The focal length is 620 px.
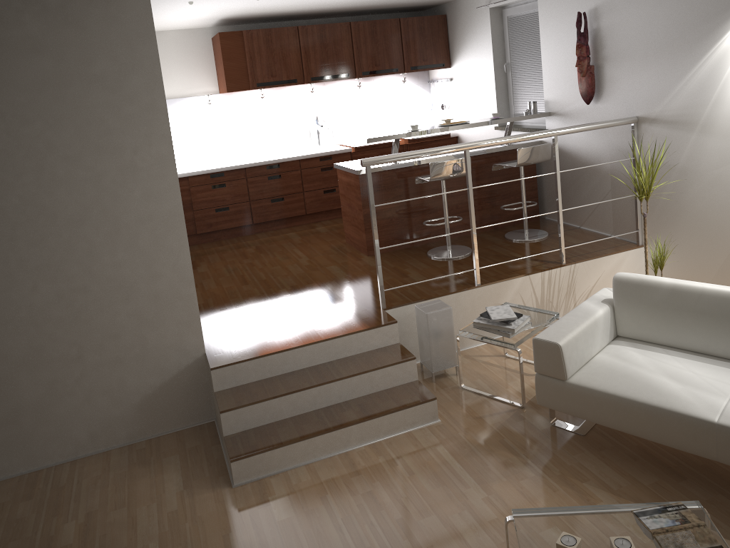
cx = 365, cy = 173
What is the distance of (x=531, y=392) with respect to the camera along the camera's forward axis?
3.88 m

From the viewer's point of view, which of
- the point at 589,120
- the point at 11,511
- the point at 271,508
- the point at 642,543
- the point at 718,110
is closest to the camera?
the point at 642,543

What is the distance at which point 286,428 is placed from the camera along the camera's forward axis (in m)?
3.49

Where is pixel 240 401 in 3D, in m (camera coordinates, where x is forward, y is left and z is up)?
(3.55, 0.71, -1.29)

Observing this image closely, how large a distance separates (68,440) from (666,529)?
10.4 feet

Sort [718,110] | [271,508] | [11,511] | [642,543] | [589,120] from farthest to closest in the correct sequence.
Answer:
[589,120], [718,110], [11,511], [271,508], [642,543]

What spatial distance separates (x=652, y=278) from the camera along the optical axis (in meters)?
3.53

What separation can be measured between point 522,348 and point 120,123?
310 cm

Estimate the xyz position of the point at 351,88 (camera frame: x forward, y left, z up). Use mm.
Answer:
(7832, 165, 1068)

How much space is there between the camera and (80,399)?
367 cm

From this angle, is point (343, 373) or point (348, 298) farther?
point (348, 298)

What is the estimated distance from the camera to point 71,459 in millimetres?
3682

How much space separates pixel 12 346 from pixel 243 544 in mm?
1736

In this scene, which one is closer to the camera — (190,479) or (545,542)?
(545,542)

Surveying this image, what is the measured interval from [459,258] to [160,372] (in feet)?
8.35

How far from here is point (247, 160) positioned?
7.09 meters

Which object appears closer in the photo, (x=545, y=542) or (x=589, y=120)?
(x=545, y=542)

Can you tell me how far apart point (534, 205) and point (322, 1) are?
2776 mm

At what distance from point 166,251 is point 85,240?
1.48ft

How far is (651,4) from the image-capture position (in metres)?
4.62

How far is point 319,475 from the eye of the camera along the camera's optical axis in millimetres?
3285

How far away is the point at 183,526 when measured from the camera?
3.01 metres

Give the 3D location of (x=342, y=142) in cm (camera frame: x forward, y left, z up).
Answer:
(786, 28, 40)
